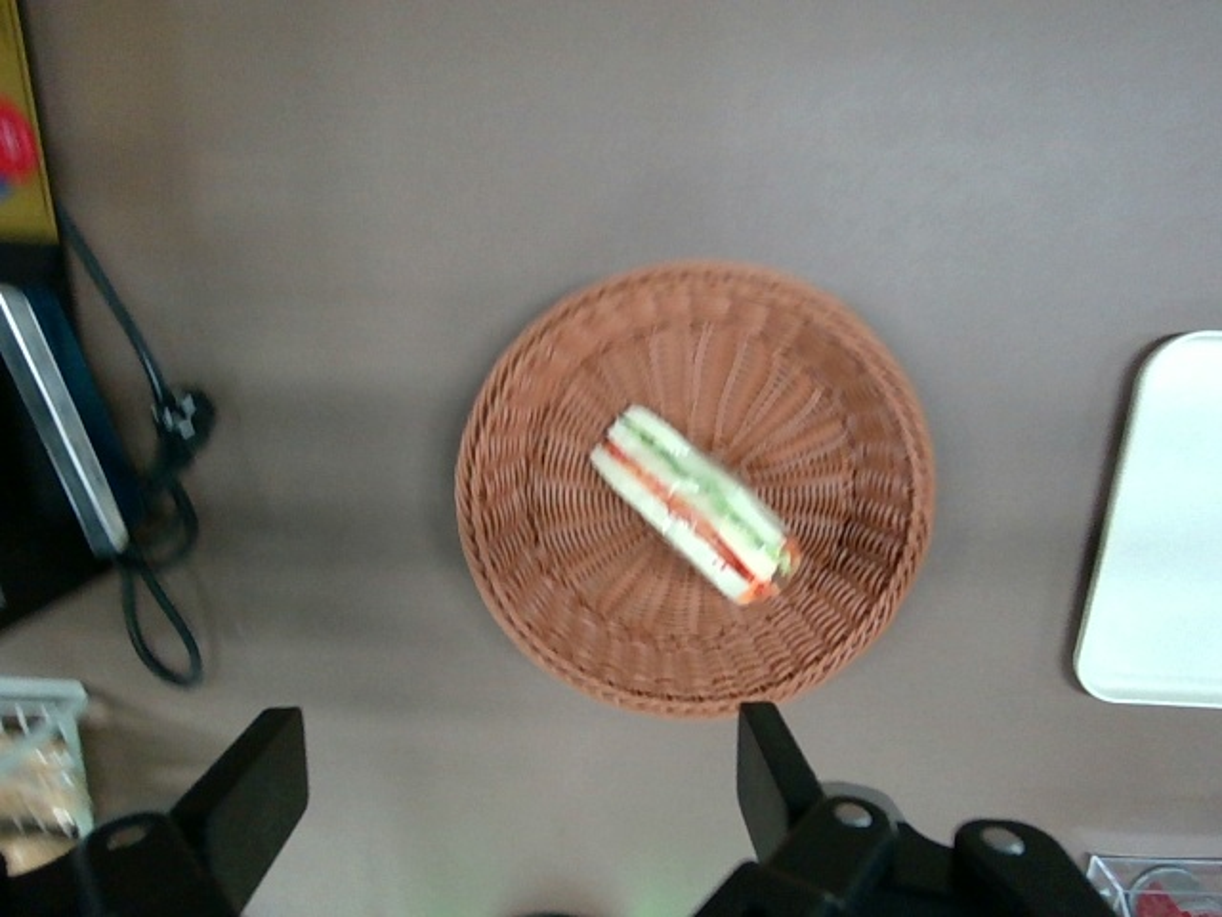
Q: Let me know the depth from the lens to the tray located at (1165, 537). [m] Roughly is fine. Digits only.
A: 0.51
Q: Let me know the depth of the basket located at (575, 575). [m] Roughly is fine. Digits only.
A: 0.51
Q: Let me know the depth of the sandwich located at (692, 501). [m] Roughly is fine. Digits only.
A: 0.42
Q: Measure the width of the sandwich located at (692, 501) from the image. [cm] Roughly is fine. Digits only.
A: 5
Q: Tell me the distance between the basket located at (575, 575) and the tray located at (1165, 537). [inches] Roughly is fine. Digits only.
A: 16
